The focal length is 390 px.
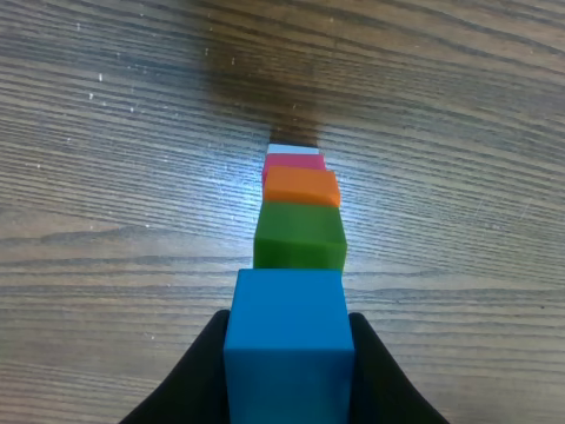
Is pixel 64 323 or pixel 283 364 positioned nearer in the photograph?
pixel 283 364

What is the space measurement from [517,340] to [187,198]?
0.748ft

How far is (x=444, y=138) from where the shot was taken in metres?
0.20

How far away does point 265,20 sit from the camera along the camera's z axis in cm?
17.7

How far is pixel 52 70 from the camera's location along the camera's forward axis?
7.43 inches

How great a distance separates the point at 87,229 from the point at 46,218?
0.02m

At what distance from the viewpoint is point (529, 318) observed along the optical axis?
240 millimetres

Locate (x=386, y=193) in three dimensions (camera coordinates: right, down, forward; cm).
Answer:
(5.7, -1.0, 20.9)

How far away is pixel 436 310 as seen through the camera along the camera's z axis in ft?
0.79

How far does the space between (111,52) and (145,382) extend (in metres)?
0.21

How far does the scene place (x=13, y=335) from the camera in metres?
0.26

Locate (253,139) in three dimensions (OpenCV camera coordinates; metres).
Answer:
(-0.015, -0.037, 0.199)

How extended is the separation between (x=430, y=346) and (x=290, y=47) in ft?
0.67

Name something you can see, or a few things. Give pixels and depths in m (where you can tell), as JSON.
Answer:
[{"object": "green cube", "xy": [300, 239], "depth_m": 0.110}, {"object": "blue cube", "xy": [288, 330], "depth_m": 0.080}, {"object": "orange cube", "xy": [303, 186], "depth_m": 0.134}, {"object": "white cube", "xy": [294, 150]}]

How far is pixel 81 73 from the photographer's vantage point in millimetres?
189

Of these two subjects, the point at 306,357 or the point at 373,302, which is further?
the point at 373,302

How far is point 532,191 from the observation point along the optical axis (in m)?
0.21

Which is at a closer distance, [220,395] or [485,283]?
[220,395]
